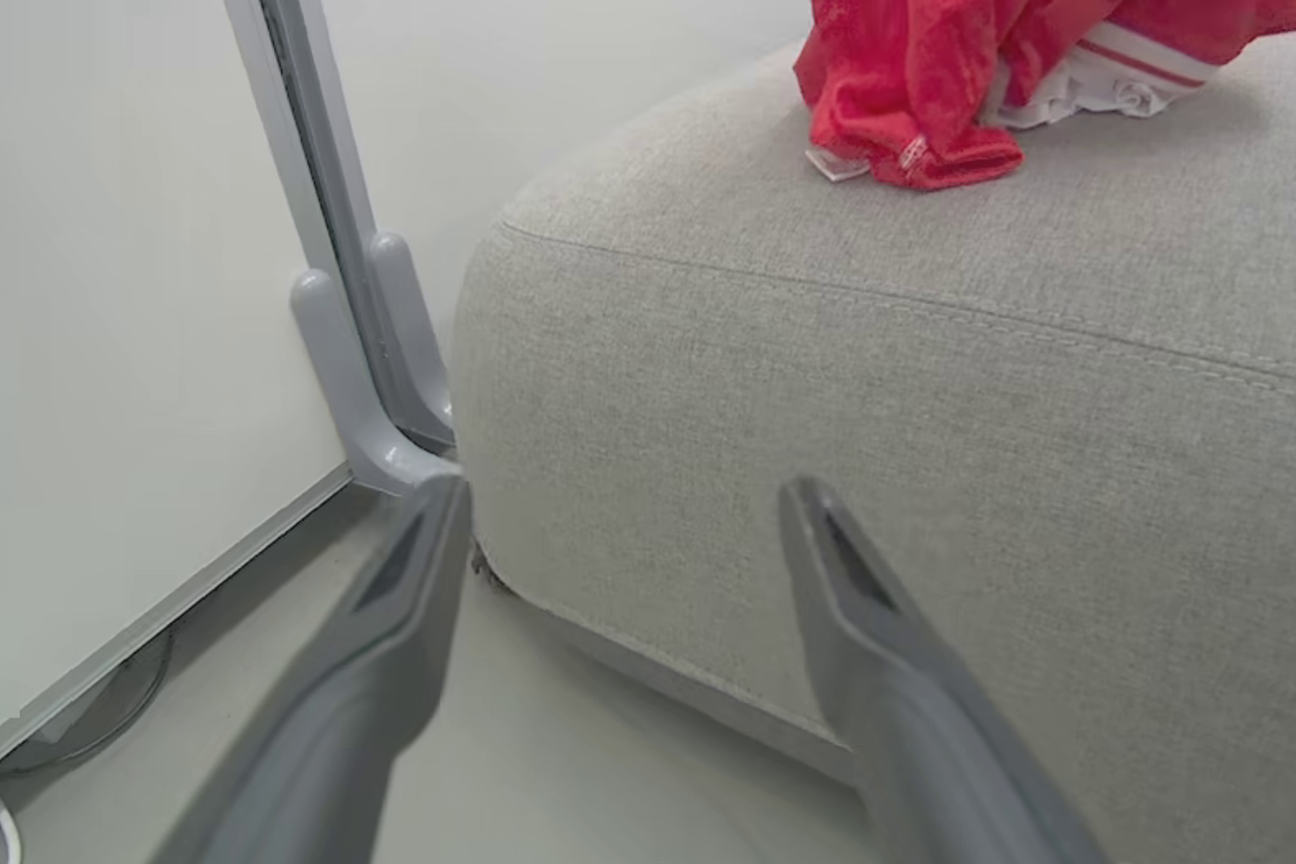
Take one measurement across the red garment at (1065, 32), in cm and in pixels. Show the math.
Physical size ≈ 18.1 cm
Endpoints: (812, 32), (1283, 32)
Apparent size = 1283 - 812 = 471 px
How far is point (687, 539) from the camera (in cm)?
36.9
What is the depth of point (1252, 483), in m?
0.23
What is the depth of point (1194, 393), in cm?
24.2
